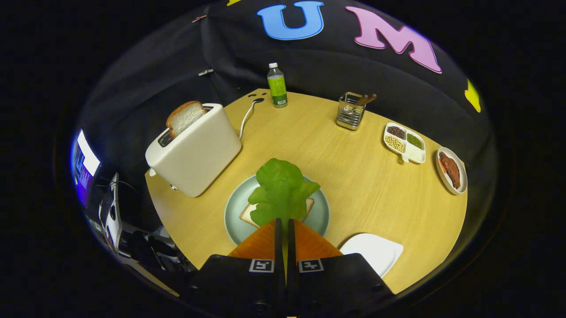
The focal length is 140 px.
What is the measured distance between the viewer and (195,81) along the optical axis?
0.65 metres

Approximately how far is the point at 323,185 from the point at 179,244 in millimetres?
405

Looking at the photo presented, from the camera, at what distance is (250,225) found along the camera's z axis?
0.828ft

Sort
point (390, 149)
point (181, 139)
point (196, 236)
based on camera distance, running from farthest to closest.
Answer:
point (390, 149), point (196, 236), point (181, 139)

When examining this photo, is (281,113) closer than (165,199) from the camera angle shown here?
No

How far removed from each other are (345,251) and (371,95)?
37.0 cm

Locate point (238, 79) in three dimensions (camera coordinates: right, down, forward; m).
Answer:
(-0.316, -0.632, 0.747)

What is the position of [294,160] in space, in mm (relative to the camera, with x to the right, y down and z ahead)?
(19, -11, 358)

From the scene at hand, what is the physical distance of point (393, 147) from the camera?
1.055ft

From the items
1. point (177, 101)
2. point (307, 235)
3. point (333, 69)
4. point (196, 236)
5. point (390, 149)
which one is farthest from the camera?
point (177, 101)

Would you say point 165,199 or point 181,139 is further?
point 165,199

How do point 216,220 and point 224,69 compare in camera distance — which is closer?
point 216,220

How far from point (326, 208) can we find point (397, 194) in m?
0.18

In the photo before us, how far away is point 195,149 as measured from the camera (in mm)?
257

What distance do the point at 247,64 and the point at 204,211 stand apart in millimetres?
853

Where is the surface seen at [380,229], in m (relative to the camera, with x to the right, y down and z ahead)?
(0.186, 0.148, 0.217)

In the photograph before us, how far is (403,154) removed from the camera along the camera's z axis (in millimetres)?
297

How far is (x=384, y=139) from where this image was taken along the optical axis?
34.1cm

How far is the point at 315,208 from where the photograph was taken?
0.853 ft

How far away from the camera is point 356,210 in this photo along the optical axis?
0.26 m

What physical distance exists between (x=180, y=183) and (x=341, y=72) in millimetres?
679

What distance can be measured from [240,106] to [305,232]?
663 mm

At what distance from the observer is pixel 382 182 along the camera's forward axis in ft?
0.93
